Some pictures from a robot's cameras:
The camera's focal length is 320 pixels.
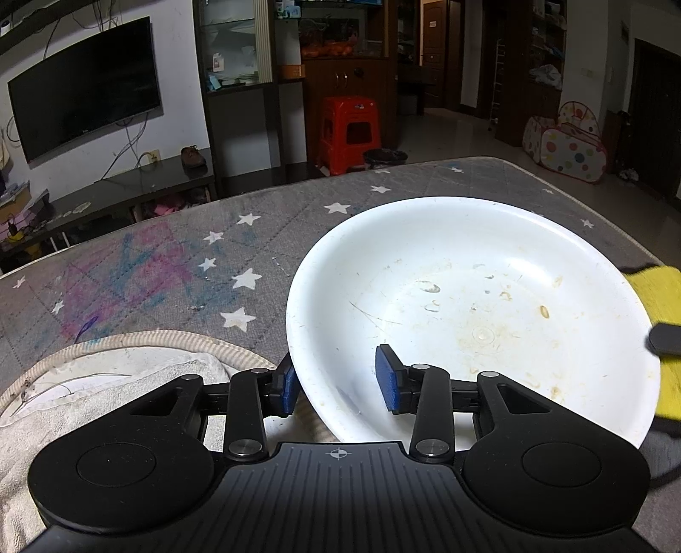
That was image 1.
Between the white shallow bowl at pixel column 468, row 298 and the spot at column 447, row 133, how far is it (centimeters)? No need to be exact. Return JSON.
{"value_cm": 340}
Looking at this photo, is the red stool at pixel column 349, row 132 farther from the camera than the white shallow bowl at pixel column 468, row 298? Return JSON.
{"value": true}
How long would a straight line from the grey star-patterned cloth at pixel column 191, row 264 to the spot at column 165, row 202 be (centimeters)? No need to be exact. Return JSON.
{"value_cm": 144}
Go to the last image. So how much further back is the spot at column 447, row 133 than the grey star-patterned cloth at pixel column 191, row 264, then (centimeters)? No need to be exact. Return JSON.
{"value_cm": 268}
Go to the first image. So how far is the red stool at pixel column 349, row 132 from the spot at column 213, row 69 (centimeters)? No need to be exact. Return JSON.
{"value_cm": 89}
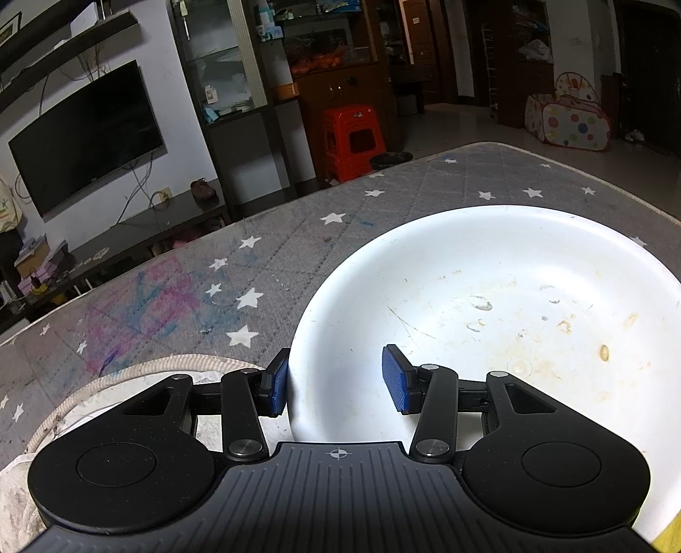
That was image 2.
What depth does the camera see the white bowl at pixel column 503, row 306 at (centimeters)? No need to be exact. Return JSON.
{"value_cm": 16}
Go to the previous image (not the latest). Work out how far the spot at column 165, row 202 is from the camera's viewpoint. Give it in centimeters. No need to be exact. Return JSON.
{"value_cm": 146}
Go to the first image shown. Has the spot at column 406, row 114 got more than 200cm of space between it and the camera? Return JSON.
{"value": true}
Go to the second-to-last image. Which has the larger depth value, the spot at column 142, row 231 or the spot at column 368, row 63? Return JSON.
{"value": "spot at column 368, row 63"}
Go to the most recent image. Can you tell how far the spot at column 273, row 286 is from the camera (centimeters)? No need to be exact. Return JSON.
{"value_cm": 24}
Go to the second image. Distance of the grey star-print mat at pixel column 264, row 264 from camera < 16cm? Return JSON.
{"value": false}
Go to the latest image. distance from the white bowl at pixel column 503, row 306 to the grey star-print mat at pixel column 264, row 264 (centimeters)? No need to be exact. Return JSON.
{"value_cm": 19}
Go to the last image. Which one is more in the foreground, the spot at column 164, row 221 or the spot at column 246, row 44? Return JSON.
{"value": "spot at column 246, row 44"}
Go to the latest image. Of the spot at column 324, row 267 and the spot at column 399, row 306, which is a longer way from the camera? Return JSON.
{"value": "spot at column 324, row 267"}
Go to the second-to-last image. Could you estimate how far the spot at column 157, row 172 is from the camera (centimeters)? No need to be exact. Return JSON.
{"value_cm": 153}
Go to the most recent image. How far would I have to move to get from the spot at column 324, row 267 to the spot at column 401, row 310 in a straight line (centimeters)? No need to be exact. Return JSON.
{"value_cm": 9}
